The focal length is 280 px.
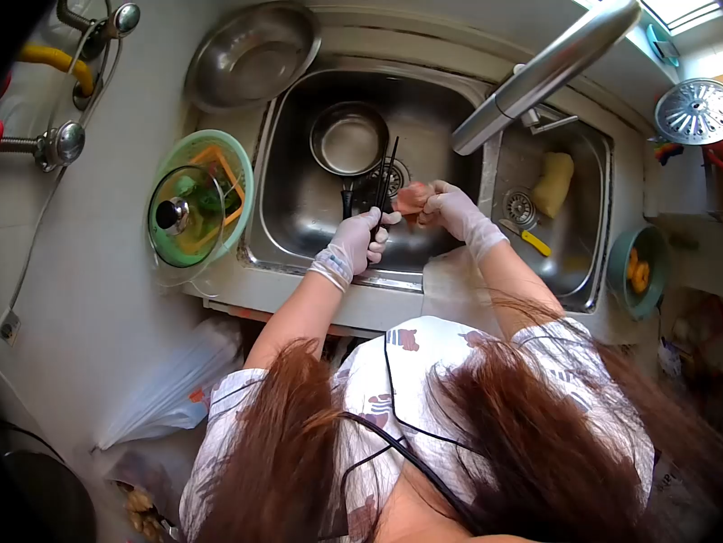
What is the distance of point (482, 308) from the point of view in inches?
18.16

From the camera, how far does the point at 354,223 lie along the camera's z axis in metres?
0.410

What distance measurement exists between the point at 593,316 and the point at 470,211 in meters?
0.419

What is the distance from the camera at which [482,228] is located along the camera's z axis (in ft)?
1.261

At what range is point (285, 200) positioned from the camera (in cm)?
57.9

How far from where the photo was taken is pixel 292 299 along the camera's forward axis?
38.5cm

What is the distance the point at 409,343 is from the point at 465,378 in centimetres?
10.7

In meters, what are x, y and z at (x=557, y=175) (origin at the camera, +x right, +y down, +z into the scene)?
(0.478, -0.238, 0.528)

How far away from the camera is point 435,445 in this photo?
163 mm

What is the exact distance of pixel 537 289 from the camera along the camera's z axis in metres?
0.338

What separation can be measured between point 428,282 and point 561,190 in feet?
1.406

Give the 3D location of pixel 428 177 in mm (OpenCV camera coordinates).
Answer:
(160, -228, 632)

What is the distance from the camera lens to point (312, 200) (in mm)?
611

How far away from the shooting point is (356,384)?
0.257 metres

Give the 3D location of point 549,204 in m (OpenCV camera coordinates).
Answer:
(0.449, -0.161, 0.541)
